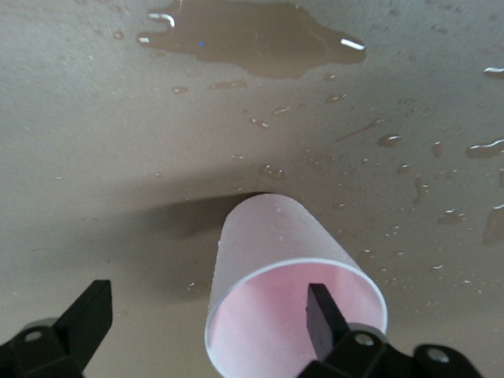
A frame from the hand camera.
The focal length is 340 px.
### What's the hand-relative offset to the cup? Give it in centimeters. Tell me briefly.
Estimate: 2.9 cm to the right, 3.3 cm up and 2.4 cm back.

